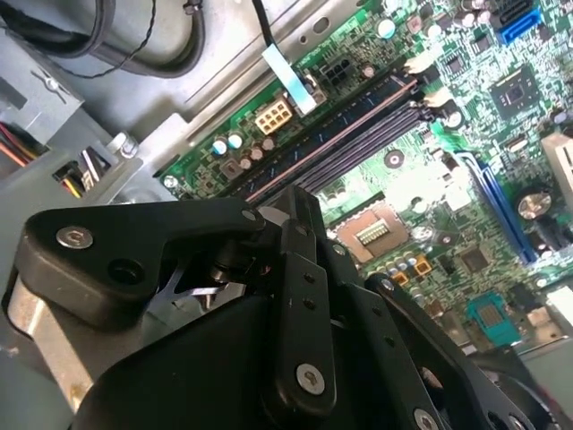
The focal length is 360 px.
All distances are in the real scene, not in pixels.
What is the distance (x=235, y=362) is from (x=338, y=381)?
0.073 feet

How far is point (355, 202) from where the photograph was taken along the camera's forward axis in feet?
0.760

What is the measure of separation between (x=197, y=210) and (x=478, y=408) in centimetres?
8.4

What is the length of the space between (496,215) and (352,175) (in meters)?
0.100

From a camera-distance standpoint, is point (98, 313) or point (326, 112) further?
point (326, 112)

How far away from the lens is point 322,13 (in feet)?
0.603

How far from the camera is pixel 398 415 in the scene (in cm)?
6.3

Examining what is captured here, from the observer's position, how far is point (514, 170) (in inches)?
8.61

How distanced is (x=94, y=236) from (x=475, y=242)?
0.247 m

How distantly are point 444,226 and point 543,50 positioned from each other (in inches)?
4.45

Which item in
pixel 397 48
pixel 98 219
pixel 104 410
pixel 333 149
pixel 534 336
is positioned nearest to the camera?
pixel 104 410

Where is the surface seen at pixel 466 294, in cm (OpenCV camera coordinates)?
(14.0, 6.2, 27.3)

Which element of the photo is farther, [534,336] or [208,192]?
[534,336]

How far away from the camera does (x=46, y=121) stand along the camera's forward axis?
0.527ft

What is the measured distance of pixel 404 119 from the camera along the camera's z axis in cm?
19.7

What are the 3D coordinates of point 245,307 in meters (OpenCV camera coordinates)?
(-0.009, 0.022, 0.082)

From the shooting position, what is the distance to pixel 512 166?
21.7cm

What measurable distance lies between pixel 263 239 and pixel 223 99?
0.121m

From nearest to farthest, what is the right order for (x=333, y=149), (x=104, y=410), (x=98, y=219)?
(x=104, y=410) → (x=98, y=219) → (x=333, y=149)

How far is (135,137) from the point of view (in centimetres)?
22.2

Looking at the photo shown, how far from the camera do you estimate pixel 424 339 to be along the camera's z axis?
0.317 ft

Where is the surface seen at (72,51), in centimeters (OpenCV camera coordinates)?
(-10.5, -8.0, 17.1)
